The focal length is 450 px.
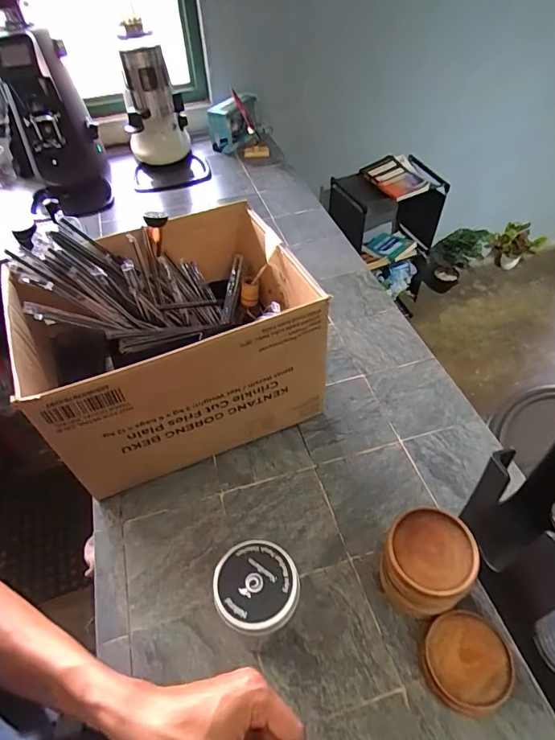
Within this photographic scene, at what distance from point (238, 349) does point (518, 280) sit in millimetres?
2281

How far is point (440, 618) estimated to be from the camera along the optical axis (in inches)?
20.98

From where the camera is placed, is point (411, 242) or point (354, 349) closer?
point (354, 349)

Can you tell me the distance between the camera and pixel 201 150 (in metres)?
1.474

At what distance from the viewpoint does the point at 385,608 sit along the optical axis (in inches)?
22.10

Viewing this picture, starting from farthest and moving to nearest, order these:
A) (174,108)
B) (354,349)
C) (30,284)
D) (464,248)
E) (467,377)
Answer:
(464,248) > (467,377) > (174,108) > (354,349) > (30,284)

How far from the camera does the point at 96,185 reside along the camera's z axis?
4.427 feet

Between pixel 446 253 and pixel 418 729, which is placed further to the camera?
pixel 446 253

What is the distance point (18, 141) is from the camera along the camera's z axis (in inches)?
53.58

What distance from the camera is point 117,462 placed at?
621 mm

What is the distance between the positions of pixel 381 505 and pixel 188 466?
30.1 centimetres

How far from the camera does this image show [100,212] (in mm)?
1233

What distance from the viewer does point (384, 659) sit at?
528 millimetres

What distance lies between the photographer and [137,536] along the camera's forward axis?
0.640m

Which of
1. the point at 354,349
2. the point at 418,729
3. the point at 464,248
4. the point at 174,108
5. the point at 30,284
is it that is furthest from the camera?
the point at 464,248

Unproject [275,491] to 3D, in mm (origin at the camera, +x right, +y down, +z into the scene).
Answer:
(-3, 184, 677)

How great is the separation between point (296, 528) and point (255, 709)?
0.304 meters

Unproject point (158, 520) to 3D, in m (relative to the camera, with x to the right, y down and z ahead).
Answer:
(-0.176, 0.222, 0.657)

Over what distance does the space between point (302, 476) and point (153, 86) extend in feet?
3.891

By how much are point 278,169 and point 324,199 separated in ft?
1.989

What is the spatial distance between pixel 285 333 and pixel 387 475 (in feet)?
0.923

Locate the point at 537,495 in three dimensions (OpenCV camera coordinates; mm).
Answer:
(313, 151, 536)

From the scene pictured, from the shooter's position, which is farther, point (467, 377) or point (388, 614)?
point (467, 377)
